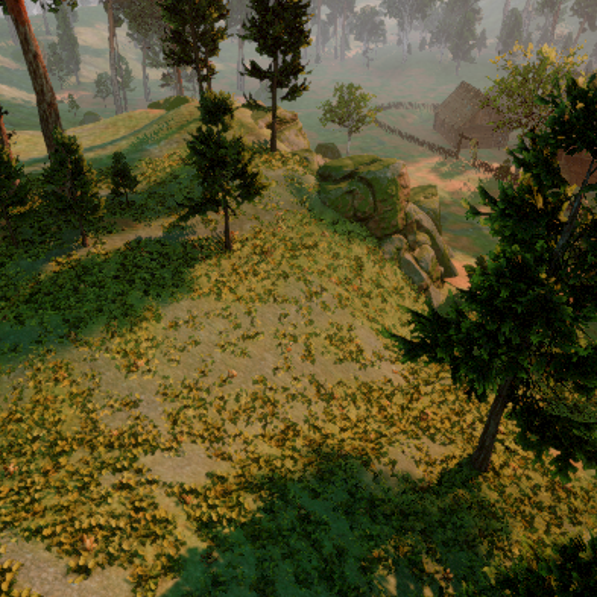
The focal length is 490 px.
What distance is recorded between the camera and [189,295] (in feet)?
81.3

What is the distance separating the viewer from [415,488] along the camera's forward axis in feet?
66.9

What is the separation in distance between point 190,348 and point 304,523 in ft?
31.8

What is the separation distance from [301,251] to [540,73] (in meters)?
47.6

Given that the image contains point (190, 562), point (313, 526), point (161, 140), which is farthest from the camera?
point (161, 140)

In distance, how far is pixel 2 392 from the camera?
18.9m

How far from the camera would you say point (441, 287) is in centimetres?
4130

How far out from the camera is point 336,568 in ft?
49.6

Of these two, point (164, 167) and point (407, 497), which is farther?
point (164, 167)

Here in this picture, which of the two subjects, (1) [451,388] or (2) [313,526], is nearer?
(2) [313,526]

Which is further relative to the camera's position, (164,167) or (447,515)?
(164,167)

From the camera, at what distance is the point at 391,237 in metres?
35.2

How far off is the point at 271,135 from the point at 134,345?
21.8 metres

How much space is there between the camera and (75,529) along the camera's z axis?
44.6ft

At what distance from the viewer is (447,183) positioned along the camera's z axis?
66.2 metres

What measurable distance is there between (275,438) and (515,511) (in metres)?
10.3

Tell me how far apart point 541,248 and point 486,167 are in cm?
5962

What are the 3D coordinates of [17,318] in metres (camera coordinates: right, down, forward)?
(-12.93, 0.90, 21.22)

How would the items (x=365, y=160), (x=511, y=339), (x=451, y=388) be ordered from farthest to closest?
(x=365, y=160)
(x=451, y=388)
(x=511, y=339)

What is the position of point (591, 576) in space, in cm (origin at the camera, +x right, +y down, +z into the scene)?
(493, 472, 875)

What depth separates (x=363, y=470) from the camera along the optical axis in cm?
2007

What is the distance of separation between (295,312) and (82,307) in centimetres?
1115

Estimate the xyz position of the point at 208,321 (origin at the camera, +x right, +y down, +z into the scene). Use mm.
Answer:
(-4585, 1134, 24094)
